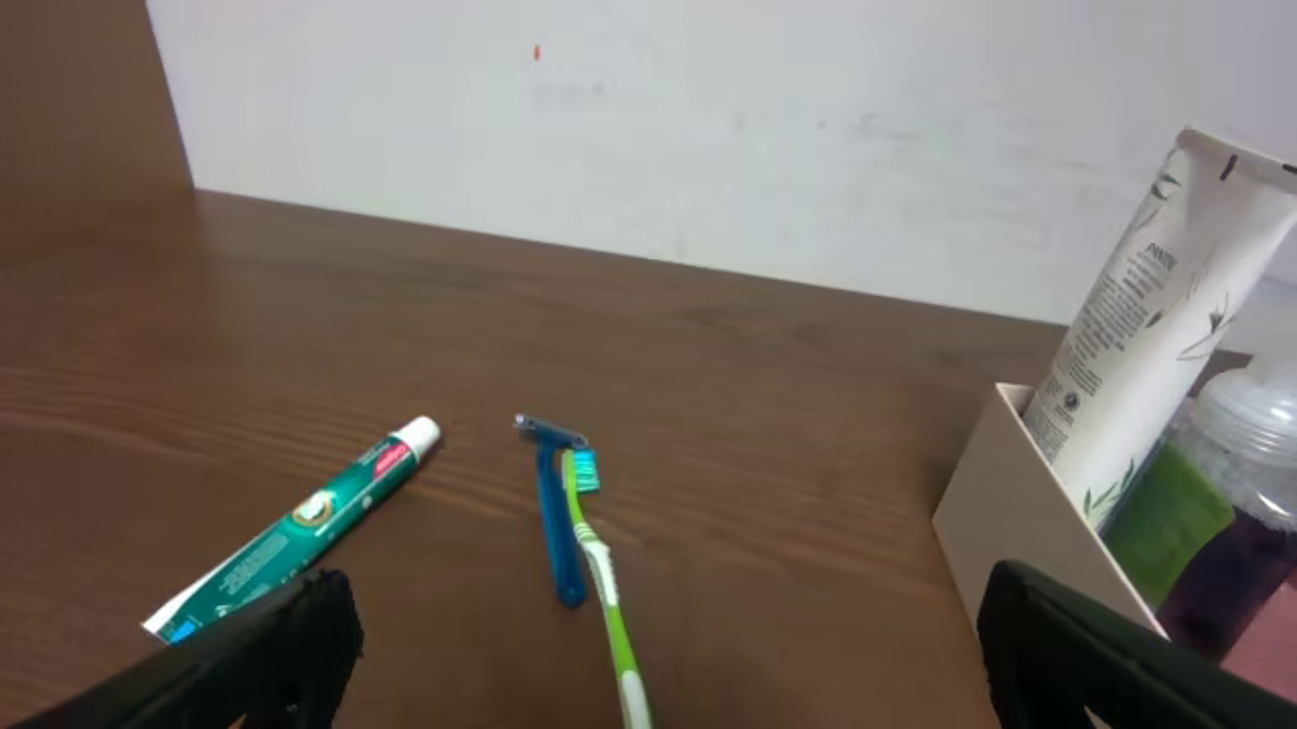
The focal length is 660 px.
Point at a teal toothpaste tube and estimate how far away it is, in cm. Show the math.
Position in the image: (290, 545)
Opposite edges: (283, 516), (315, 558)
Span in the image = √((315 − 283)² + (558 − 516)²) = 53 px
True span ≈ 2.3 cm
Depth = focal length × true span / span in the image = 660 × 2.3 / 53 = 28.6 cm
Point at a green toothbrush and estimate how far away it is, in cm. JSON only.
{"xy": [578, 458], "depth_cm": 35.7}
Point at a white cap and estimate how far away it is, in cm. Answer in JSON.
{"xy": [420, 432], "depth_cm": 34.6}
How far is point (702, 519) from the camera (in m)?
0.34
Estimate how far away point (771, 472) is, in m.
0.38
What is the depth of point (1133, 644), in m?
0.07
